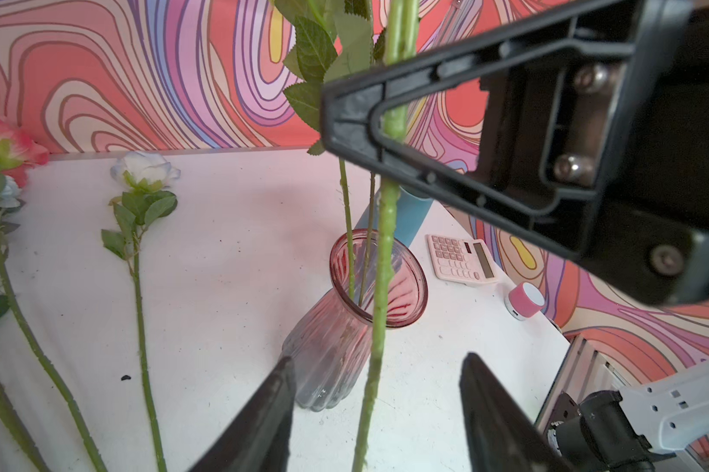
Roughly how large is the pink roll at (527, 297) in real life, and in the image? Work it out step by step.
True size ≈ 7.6 cm
Endpoints: (512, 314), (537, 288)
Size in pixels = √((537 − 512)² + (314 − 288)²) = 36 px
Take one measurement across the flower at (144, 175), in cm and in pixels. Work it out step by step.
True size ≈ 5.6 cm
Endpoints: (140, 190), (151, 152)
Size in pixels = √((151 − 140)² + (190 − 152)²) = 40 px
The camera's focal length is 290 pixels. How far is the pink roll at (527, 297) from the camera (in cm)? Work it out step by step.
Depth = focal length × true size ÷ size in pixels = 290 × 7.6 ÷ 36 = 61.2 cm
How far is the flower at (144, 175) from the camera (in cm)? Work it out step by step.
Depth = focal length × true size ÷ size in pixels = 290 × 5.6 ÷ 40 = 40.6 cm
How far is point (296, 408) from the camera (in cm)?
35.0
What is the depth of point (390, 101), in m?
0.075
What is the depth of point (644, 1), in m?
0.068
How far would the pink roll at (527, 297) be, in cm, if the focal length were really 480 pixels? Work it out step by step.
Depth = focal length × true size ÷ size in pixels = 480 × 7.6 ÷ 36 = 101.3 cm
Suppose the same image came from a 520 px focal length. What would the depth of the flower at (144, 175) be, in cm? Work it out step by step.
Depth = focal length × true size ÷ size in pixels = 520 × 5.6 ÷ 40 = 72.8 cm
